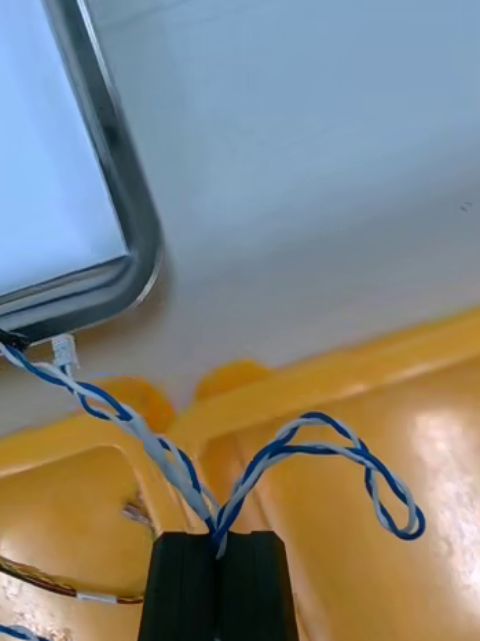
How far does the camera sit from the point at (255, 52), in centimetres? 25.5 centimetres
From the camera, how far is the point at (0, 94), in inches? 10.2 inches
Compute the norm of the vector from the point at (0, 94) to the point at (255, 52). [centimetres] 12.8 centimetres
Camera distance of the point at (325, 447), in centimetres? 30.1 centimetres
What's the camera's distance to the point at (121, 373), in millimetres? 297 millimetres
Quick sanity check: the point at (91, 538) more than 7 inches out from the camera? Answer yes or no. Yes
